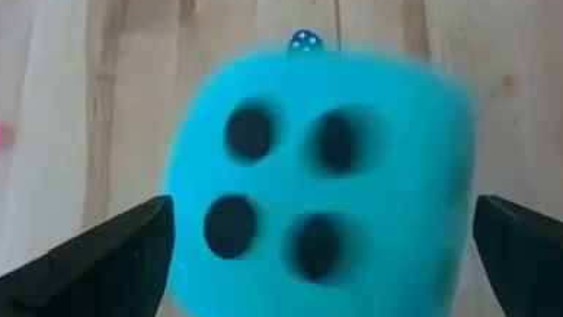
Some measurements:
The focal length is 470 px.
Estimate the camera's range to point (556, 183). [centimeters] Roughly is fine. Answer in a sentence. That's 21 centimeters.
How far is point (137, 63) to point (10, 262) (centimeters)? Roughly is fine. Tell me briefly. Roughly 12 centimeters.
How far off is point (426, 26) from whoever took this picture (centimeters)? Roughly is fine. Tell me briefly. Roughly 23 centimeters from the viewpoint.
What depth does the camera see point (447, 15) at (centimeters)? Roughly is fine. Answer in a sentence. The camera is 23 centimeters from point (447, 15).
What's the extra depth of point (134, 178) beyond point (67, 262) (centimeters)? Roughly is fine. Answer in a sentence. Point (134, 178) is 16 centimeters farther back.
